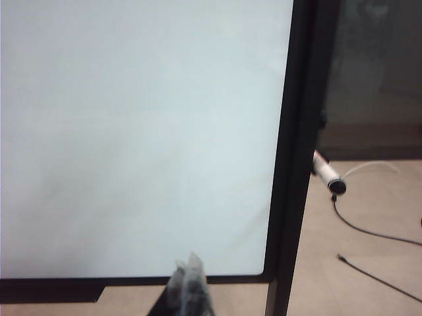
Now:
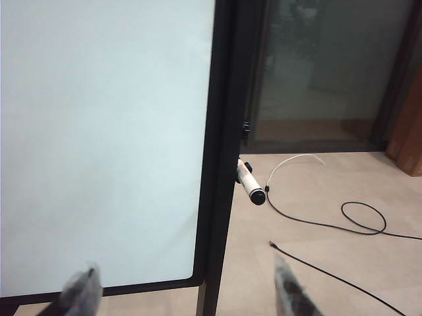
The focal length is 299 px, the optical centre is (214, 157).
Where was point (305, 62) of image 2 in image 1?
[375, 63]
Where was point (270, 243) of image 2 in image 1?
[339, 256]
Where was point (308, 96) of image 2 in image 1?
[379, 100]
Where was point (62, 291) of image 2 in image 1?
[140, 276]
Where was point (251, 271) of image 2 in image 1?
[318, 284]
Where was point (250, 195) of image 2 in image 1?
[329, 185]
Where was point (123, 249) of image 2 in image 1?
[197, 238]
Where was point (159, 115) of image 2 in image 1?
[235, 104]
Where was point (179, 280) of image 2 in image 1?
[248, 275]
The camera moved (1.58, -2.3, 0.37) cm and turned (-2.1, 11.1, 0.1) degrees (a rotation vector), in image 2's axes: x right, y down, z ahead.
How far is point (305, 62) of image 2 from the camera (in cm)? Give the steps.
Match in image 1: (375, 63)
Lens distortion: small
Corrected for the turn = (375, 63) rotated by (2.1, -11.1, -0.1) degrees = (308, 59)
Parallax in x = 308 - 305 = 3 px, too small to triangulate
Estimated depth ≈ 197.8 cm
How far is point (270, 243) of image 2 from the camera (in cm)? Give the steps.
Match in image 1: (339, 256)
Lens distortion: small
Corrected for the turn = (339, 256) rotated by (2.1, -11.1, -0.1) degrees = (274, 238)
Parallax in y = 238 - 243 = -5 px, too small to triangulate
Estimated depth ≈ 140.5 cm
